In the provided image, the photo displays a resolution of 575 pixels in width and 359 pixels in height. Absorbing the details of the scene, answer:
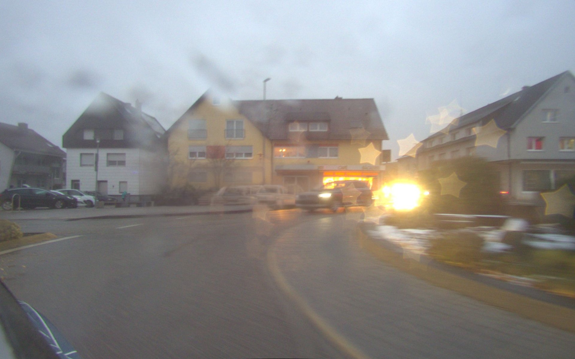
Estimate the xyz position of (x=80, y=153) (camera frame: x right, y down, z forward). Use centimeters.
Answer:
(-2362, -279, 3483)

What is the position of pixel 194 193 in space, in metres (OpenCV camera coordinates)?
(-9.93, 1.60, 33.65)

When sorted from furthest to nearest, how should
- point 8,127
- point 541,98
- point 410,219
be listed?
point 8,127, point 541,98, point 410,219

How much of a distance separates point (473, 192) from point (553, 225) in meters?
2.01

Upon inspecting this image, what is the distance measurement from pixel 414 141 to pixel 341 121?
74.4 feet

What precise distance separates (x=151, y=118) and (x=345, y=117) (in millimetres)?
30669

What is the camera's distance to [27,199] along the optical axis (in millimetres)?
19135

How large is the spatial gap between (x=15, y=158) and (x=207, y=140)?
22627 mm

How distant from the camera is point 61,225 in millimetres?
11356

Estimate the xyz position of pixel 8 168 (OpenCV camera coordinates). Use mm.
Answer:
(-31088, -1117, 33848)

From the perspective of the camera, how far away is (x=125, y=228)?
397 inches

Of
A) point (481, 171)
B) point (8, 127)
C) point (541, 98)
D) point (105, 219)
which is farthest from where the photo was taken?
point (8, 127)

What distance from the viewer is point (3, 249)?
6.87 m

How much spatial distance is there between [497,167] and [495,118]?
3370 cm

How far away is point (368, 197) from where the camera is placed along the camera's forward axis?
1674 centimetres

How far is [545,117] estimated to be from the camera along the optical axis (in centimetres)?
3014

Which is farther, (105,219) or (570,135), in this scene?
(570,135)

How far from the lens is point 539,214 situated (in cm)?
666

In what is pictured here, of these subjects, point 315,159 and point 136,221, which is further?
point 315,159

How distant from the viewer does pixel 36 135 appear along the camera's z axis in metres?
42.8

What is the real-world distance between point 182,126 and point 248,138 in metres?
7.47

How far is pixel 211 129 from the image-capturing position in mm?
32752

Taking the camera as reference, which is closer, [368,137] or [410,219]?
[410,219]
